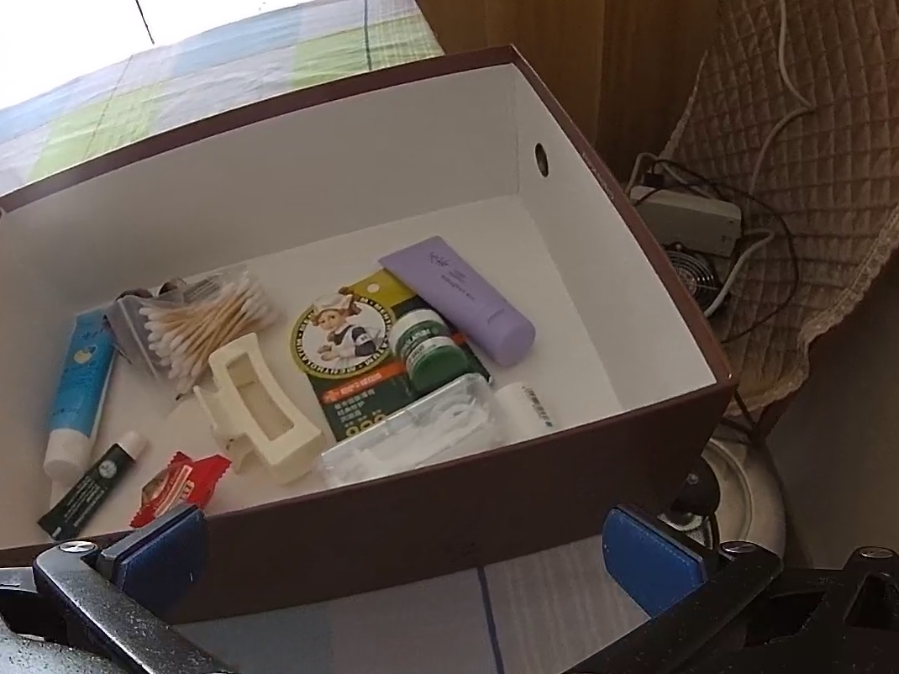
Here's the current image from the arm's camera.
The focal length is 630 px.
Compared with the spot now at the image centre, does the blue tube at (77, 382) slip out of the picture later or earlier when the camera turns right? earlier
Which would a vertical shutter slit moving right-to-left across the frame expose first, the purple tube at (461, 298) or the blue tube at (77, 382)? the purple tube
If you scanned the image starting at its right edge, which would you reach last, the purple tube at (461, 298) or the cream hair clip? the cream hair clip
